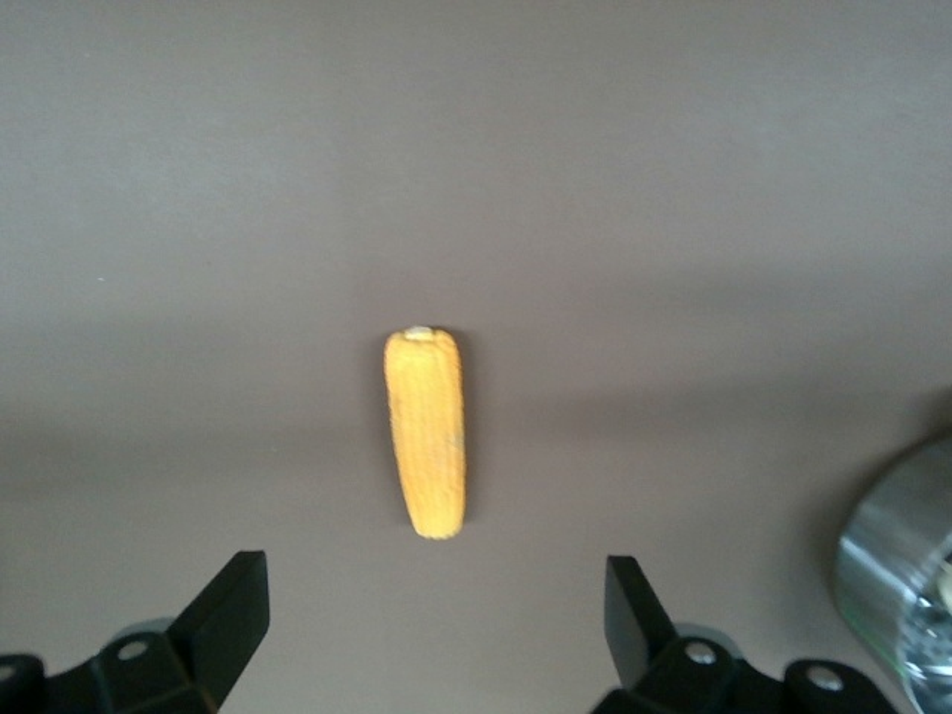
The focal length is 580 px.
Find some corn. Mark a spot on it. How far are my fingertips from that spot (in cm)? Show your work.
Where the fingertips would meet: pixel (441, 568), depth ≈ 16.4 cm
Corn: pixel (426, 432), depth ≈ 39.1 cm
Ahead = object depth - fingertip depth = 39.1 - 16.4 = 22.7 cm
Right of the fingertips ≈ -2.5 cm
Down from the fingertips ≈ -1.0 cm
Straight-line distance = √(ahead² + right² + down²) = √(22.7² + (-2.5)² + (-1.0)²) = 22.9 cm
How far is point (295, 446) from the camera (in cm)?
44.2
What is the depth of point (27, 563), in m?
0.473
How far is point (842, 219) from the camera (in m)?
0.391
